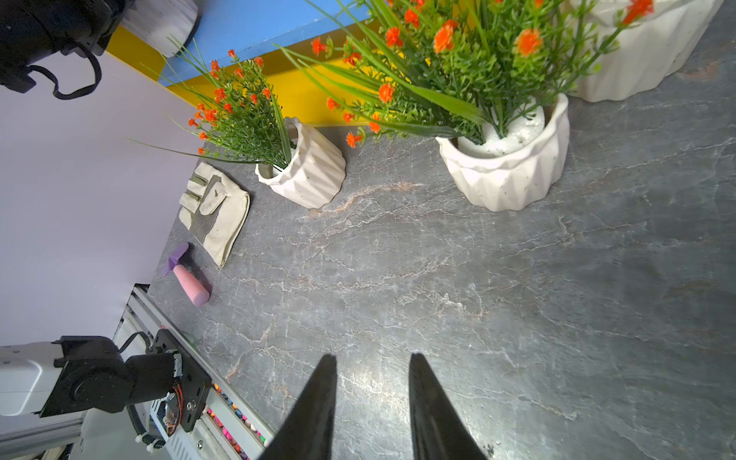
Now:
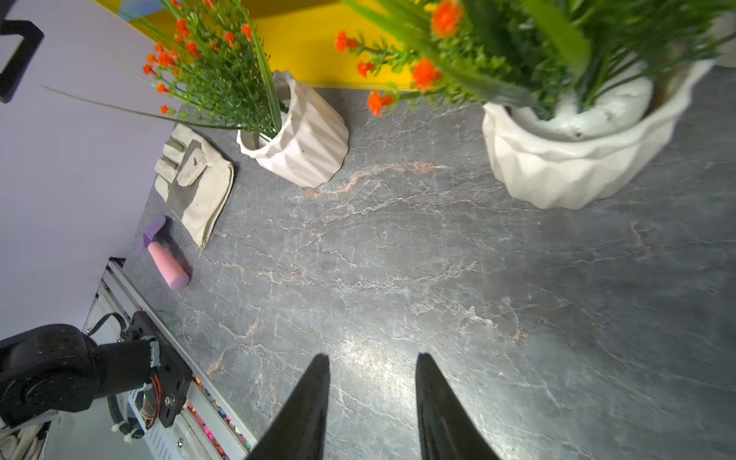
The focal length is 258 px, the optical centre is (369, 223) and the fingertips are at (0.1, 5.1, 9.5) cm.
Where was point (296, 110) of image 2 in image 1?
[303, 146]
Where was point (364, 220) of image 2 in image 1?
[359, 232]
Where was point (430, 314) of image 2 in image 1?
[414, 303]
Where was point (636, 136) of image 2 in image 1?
[528, 151]
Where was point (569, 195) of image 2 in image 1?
[504, 198]
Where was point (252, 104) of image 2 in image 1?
[269, 144]
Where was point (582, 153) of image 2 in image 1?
[497, 165]
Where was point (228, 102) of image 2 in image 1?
[251, 143]
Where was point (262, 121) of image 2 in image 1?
[276, 156]
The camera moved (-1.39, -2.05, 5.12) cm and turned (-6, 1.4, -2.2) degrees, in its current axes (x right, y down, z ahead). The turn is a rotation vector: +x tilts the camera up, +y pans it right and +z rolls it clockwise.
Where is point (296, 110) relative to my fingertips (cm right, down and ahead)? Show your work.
Match in image 1: (303, 146)
Lens distortion: small
With the camera's turn undone = (303, 146) rotated by (6, -1.4, 2.2) degrees = (297, 112)
Disparity in y = 112 - 110 = 2 px, too small to triangulate
Estimated depth: about 22.8 cm
Right of the camera: about -6.4 cm
Down from the camera: about -9.3 cm
Offset = (right, down, depth) - fingertips = (-6.4, -9.3, 22.8) - (0.1, 5.1, 9.5) = (-6.5, -14.4, 13.3) cm
Between the fingers? no
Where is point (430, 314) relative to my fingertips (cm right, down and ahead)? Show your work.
Match in image 1: (414, 303)
Lens distortion: small
With the camera's turn undone = (414, 303) rotated by (6, -1.4, 2.2) degrees = (404, 275)
Disparity in y = 275 - 314 = -39 px
Pixels from centre = 275 - 223 = 52 px
Depth = (focal length * move down - pixels from centre * move ahead) / disparity = (258 * (-2.05) - 52 * 5.12) / (-39) = (-528.9 - 266.24) / (-39) = -795.14 / (-39) = 20.4 cm
Right of the camera: about 4.9 cm
Down from the camera: about 6.6 cm
Offset = (right, down, depth) - fingertips = (4.9, 6.6, 20.4) - (0.1, 5.1, 9.5) = (4.8, 1.5, 10.9) cm
Between the fingers? no
